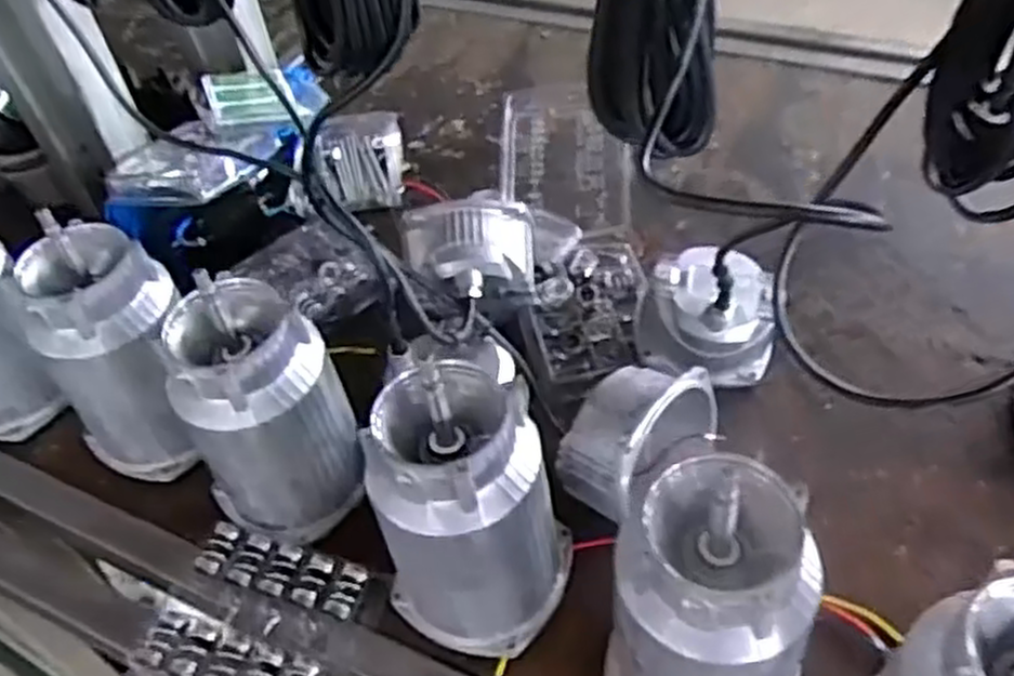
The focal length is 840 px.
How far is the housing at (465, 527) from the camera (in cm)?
60.8
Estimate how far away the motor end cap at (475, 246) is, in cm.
79.4
